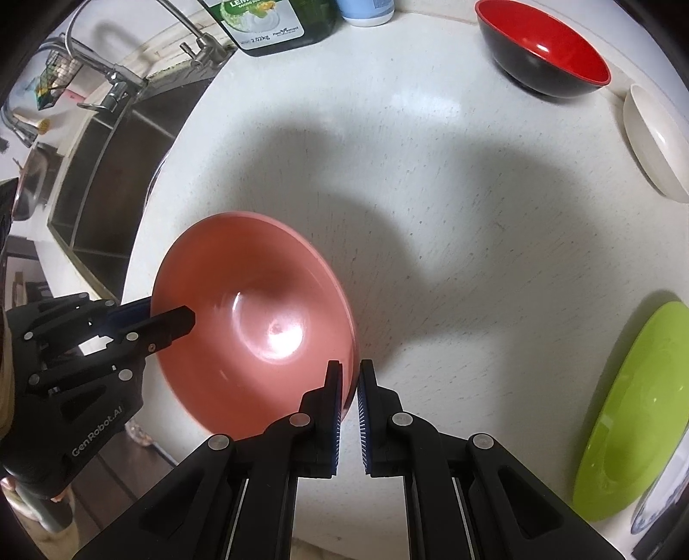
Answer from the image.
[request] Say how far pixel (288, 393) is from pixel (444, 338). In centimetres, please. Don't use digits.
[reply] ten centimetres
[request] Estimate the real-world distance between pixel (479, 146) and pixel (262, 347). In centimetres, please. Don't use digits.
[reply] twenty centimetres
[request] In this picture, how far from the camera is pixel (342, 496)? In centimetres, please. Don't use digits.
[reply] sixteen centimetres
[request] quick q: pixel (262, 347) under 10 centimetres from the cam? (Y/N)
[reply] N
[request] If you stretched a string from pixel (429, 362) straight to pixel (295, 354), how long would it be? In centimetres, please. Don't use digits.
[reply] eight centimetres
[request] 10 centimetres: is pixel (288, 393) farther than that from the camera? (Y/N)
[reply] Y
